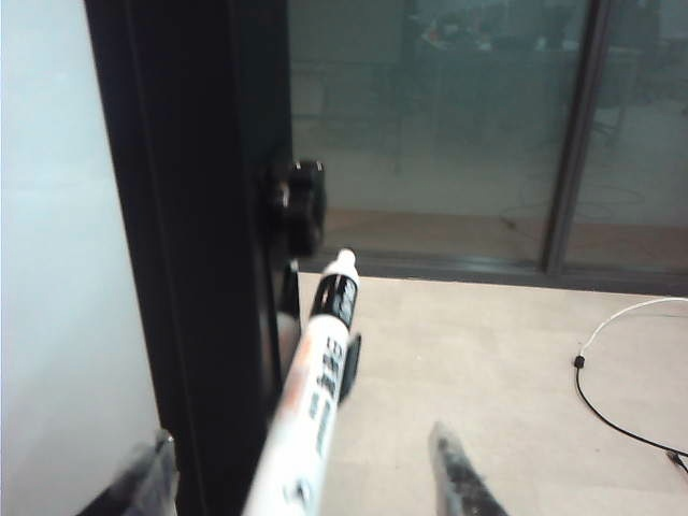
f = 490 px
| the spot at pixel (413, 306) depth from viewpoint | 1.76 metres. |
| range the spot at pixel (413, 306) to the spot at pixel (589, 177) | 0.74 metres. |
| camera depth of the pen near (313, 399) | 0.11 metres. |
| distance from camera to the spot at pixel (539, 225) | 1.72 metres. |
